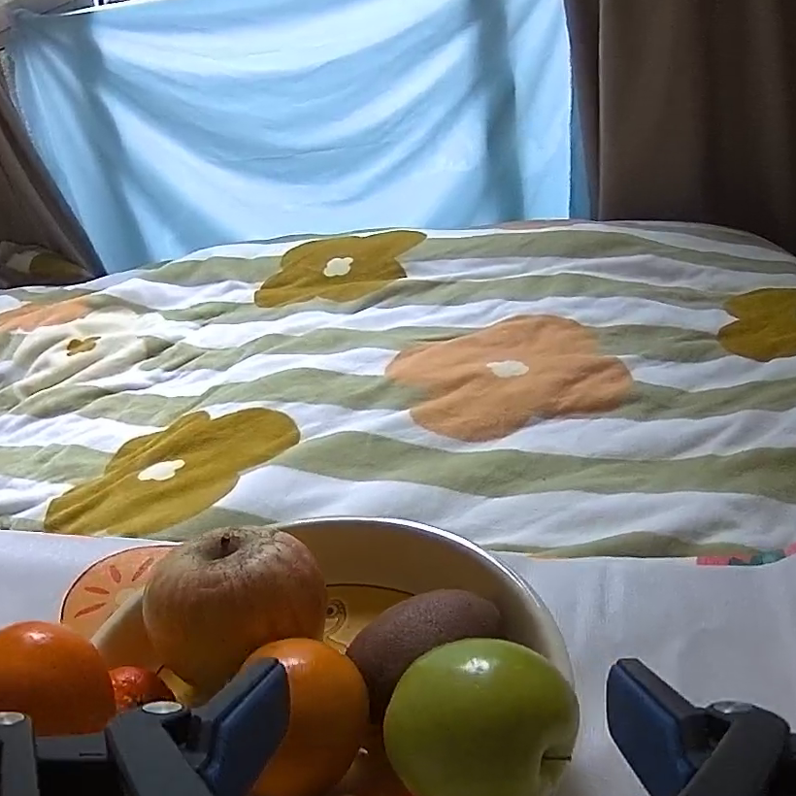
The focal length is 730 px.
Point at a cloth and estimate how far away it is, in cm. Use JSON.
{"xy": [693, 7], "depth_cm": 100.2}
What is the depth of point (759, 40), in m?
1.03
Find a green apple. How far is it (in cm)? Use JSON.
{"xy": [482, 716], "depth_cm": 18.7}
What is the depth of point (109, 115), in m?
1.39
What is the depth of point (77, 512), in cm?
73.2
